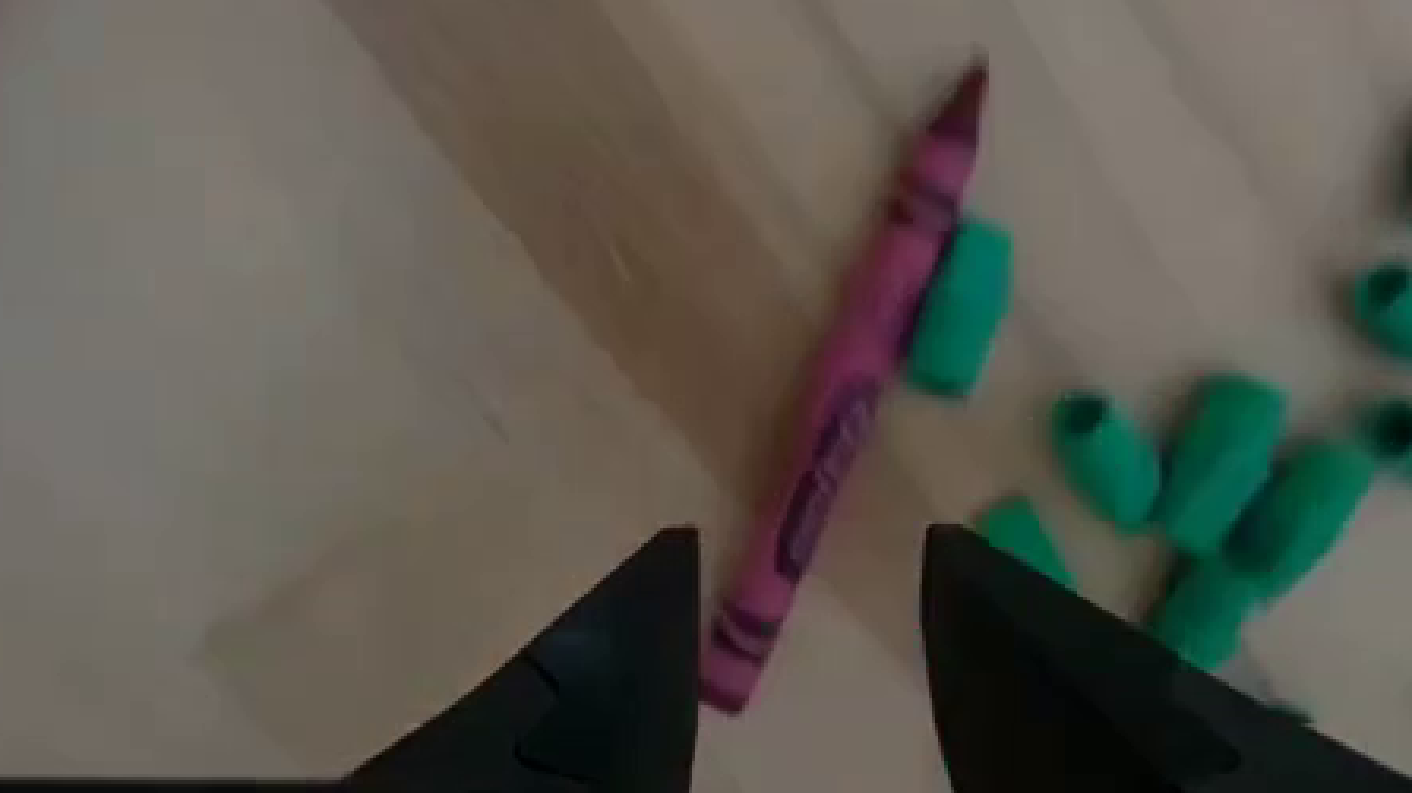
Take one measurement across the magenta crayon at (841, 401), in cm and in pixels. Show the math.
Real size ≈ 9.0 cm
Edges: (707, 704), (984, 80)
Size in pixels = sqrt((984 - 707)^2 + (704 - 80)^2) = 683 px
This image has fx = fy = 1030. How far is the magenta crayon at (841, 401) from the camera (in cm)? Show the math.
Distance from the camera = focal length * real size / size in pixels = 1030 * 9.0 / 683 = 13.6 cm
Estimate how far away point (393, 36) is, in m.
0.12
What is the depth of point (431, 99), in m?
0.12
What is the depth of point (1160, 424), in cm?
14.5
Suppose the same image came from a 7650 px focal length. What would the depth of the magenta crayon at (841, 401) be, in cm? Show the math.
Distance from the camera = focal length * real size / size in pixels = 7650 * 9.0 / 683 = 100.8 cm
